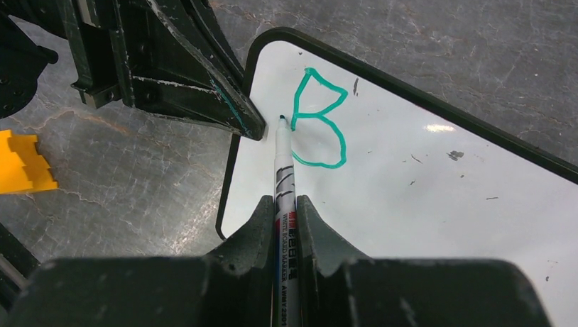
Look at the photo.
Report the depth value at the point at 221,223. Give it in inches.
11 in
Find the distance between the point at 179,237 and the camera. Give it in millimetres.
317 mm
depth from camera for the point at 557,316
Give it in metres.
0.18 m
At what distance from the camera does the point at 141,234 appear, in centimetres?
32 cm
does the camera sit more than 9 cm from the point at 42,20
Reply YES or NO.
YES
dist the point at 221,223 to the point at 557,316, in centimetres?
24 cm
